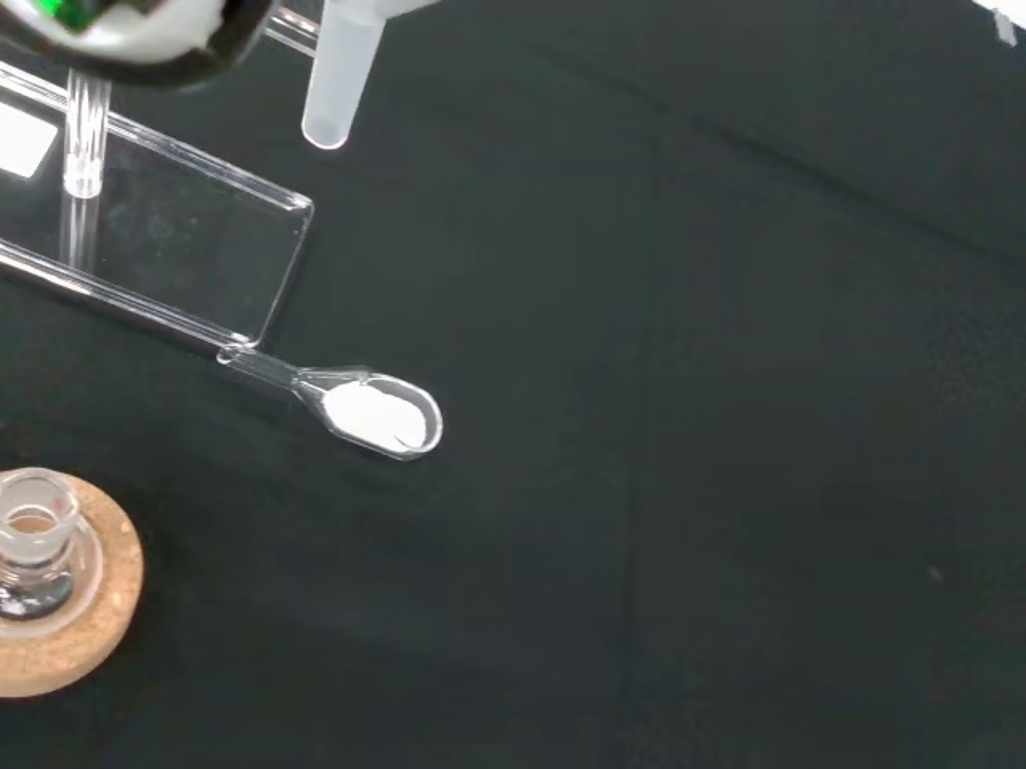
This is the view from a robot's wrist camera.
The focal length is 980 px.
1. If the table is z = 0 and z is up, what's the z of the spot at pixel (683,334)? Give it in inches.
It's 0.0 inches up.
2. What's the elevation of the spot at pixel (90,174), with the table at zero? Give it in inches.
Its height is 0.7 inches.
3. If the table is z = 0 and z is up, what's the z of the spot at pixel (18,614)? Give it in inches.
It's 1.2 inches up.
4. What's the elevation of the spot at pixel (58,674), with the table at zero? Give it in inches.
Its height is 0.9 inches.
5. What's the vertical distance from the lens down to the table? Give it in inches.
It's 16.2 inches up.
